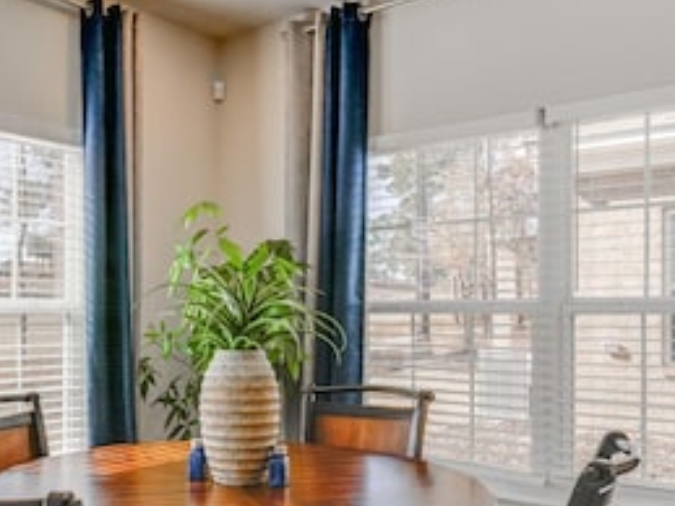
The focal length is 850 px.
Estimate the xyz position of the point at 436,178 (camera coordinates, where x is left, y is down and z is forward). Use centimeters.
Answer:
(-39, -29, 360)

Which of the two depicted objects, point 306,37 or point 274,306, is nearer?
point 274,306

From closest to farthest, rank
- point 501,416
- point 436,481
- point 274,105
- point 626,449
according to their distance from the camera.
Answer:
point 626,449 → point 436,481 → point 501,416 → point 274,105

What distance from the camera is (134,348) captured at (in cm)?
354

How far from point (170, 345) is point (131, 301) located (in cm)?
44

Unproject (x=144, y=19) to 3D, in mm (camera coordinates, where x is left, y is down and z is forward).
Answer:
(879, -1041, 3844)

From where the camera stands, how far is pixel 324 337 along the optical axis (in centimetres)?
350

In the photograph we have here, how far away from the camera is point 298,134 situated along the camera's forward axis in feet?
12.5

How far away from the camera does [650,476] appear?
306 cm

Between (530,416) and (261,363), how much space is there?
5.22 feet

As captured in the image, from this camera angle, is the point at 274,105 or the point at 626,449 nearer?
the point at 626,449

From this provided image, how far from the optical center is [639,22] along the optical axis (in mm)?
3149

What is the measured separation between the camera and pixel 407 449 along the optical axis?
2674 millimetres

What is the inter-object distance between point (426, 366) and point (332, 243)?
2.11 feet

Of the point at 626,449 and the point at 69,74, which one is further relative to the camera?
the point at 69,74

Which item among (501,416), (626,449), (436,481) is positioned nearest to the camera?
(626,449)

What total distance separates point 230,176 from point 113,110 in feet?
2.63

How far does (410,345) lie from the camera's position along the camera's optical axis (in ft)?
11.8

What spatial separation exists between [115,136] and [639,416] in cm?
227

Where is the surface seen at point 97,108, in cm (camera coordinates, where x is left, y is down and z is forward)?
(98, -58, 342)

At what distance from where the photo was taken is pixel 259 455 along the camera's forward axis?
80.4 inches

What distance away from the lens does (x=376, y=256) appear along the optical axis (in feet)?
12.1

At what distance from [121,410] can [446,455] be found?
4.43 feet
